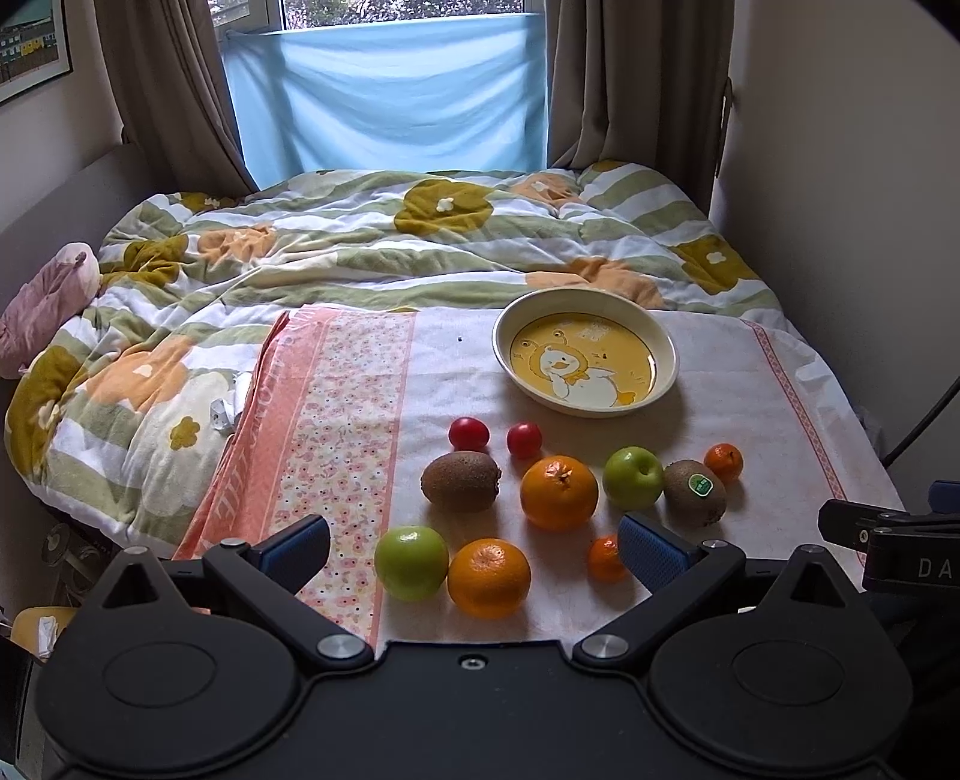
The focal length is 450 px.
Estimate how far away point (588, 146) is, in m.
1.179
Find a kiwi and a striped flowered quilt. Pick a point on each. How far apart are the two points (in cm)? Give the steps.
Kiwi: at (458, 480), depth ≈ 34.4 cm
Striped flowered quilt: at (111, 434), depth ≈ 63.6 cm
Offset across the image ≈ 66.6 cm
Depth offset = 63.6 - 34.4 = 29.2 cm
Total distance = √(offset across the image² + depth offset²) = √(66.6² + 29.2²) = 72.7 cm
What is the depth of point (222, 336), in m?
0.848
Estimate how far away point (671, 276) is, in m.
0.880
